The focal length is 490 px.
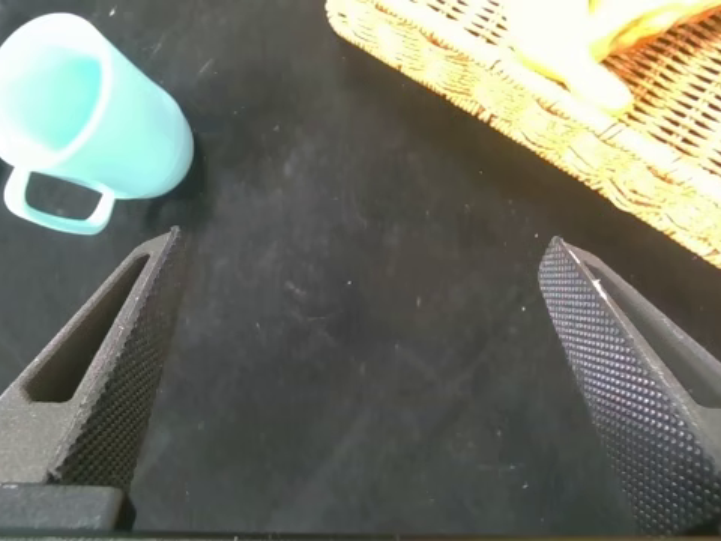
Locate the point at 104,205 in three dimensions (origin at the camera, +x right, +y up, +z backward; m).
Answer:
(-0.159, 0.041, -0.292)

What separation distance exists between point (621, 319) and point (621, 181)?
0.17 meters

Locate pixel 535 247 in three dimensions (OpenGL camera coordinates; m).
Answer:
(0.094, 0.013, -0.271)

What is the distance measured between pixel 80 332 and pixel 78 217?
28.2cm

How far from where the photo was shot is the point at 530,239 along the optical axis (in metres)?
0.27

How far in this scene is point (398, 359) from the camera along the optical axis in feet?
0.91

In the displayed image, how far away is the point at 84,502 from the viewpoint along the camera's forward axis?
6.0 cm

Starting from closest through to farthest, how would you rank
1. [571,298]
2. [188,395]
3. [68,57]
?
[571,298] < [68,57] < [188,395]

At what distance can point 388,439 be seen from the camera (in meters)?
0.27

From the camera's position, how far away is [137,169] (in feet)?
0.89

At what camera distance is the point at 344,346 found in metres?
0.28

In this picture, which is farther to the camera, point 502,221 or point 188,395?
point 188,395

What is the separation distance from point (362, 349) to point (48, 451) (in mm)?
221

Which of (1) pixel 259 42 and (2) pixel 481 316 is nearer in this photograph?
(2) pixel 481 316

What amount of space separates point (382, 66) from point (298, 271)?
0.14m

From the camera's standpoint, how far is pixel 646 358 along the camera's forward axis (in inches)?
3.58

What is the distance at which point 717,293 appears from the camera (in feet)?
0.82

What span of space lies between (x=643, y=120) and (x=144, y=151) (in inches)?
10.61

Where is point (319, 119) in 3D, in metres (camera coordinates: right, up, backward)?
(-0.026, 0.094, -0.303)

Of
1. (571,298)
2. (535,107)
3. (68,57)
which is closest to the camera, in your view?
(571,298)

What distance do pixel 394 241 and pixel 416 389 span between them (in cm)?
8.5

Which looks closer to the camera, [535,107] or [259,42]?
[535,107]

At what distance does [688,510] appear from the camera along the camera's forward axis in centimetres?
7.8
